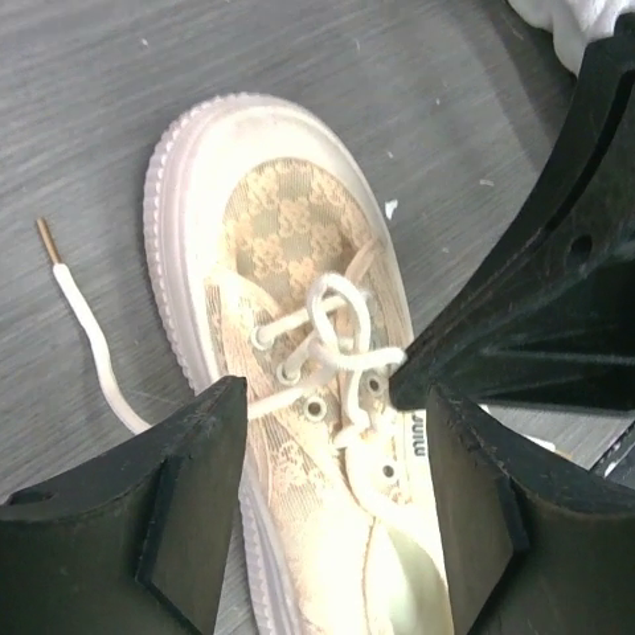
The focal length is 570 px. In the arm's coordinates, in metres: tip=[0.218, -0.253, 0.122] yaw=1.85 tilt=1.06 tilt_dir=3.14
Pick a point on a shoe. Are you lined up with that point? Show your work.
Shoe: pixel (279, 294)
Where the gripper would land if lowered straight down: (269, 390)
Offset right in the picture ≈ 0.011 m
Offset up in the picture ≈ 0.037 m
Picture right, in the arm's axes = (cos(yaw), sin(yaw)) = (cos(1.85), sin(1.85)) = (-0.276, 0.961)
Picture up, in the arm's axes = (-sin(yaw), cos(yaw)) = (-0.961, -0.276)
Move = offset right * picture right + offset up * picture up = 0.011 * (-0.276, 0.961) + 0.037 * (-0.961, -0.276) = (-0.039, 0.000) m
Goal = tip + move = (0.218, -0.253) + (-0.039, 0.000) = (0.179, -0.253) m
Length of the move = sqrt((-0.039)^2 + 0.000^2) = 0.039 m
Lined up (within 0.02 m)? 0.039 >= 0.02, so no
